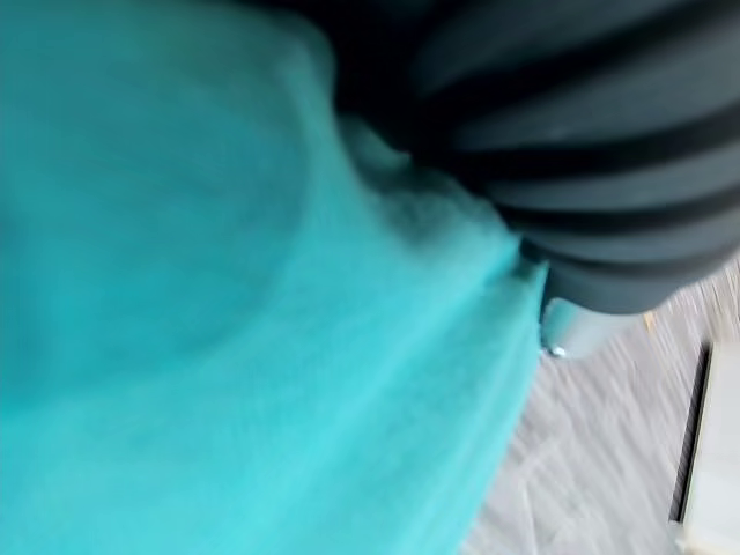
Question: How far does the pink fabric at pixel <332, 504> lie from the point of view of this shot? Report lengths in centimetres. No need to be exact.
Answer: I can't spot any pink fabric.

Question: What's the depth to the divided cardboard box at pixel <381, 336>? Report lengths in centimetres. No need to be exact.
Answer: I can't answer that: there isn't a divided cardboard box in the photo.

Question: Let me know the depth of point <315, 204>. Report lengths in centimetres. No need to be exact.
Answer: It's roughly 6 centimetres from the lens.

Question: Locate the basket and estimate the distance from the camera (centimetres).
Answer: I'd need a view that shows the basket, and this one doesn't.

